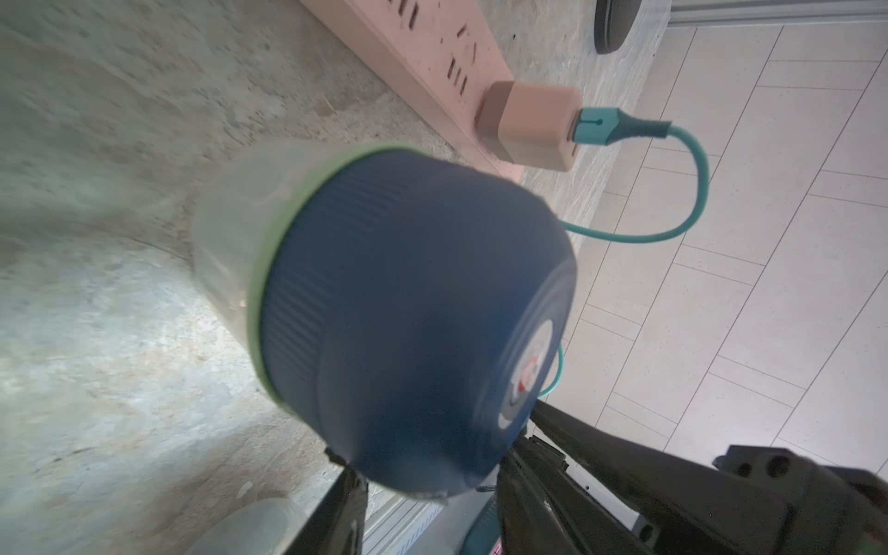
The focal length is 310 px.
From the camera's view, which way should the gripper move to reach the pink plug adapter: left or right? right
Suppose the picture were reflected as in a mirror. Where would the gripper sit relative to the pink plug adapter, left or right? right
